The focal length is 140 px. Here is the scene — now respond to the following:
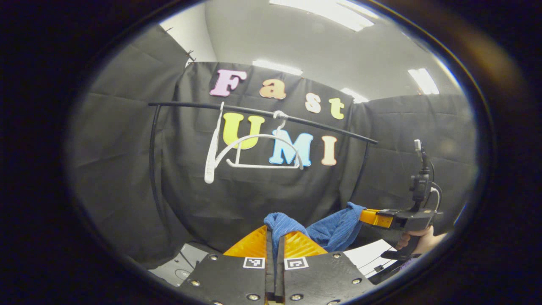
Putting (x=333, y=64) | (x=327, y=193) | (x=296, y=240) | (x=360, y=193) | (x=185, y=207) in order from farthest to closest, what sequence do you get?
(x=333, y=64)
(x=327, y=193)
(x=360, y=193)
(x=185, y=207)
(x=296, y=240)

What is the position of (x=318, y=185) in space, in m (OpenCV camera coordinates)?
(0.437, 0.323, 1.176)

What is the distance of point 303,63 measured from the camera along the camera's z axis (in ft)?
7.336

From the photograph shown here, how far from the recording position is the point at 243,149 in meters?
1.041

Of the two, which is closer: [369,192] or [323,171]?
[369,192]

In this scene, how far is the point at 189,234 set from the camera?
870mm

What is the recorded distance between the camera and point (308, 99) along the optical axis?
1.185 metres

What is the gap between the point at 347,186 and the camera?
1.153 m

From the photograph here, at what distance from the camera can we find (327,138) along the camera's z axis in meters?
1.182

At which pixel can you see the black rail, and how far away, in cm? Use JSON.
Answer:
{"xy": [262, 113], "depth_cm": 41.4}

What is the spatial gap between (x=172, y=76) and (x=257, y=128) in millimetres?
998

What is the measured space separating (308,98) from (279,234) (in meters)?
1.339

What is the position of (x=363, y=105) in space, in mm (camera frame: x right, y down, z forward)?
(984, -599, 1103)

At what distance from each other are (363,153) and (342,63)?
225.1 cm

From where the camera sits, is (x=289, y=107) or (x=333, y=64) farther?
(x=333, y=64)

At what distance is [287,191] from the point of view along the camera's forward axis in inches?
42.39

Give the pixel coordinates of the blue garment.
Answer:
[335,228]

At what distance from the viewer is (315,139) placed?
1169 millimetres

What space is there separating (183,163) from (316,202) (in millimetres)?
1245
